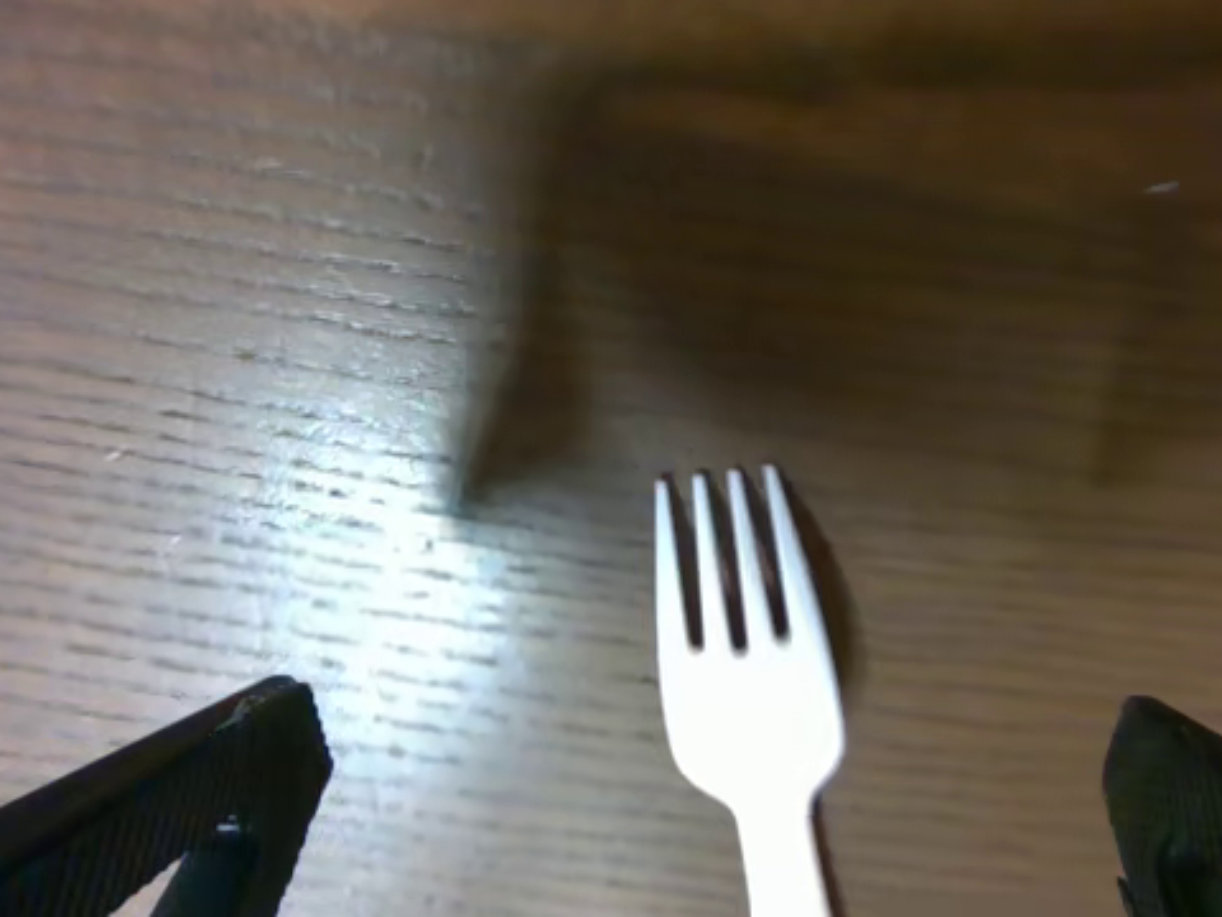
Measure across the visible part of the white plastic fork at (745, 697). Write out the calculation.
Real size ≈ 2.5 cm
Endpoints: (665, 710), (836, 683)
Size in pixels = sqrt((836 - 665)^2 + (710 - 683)^2) = 173 px
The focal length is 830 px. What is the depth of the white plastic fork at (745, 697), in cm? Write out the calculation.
Depth = focal length * real size / size in pixels = 830 * 2.5 / 173 = 12.0 cm
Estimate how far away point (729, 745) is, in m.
0.123
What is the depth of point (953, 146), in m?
0.103
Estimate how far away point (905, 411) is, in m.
0.114
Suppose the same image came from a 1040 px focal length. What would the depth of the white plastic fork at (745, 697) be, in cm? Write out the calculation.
Depth = focal length * real size / size in pixels = 1040 * 2.5 / 173 = 15.0 cm
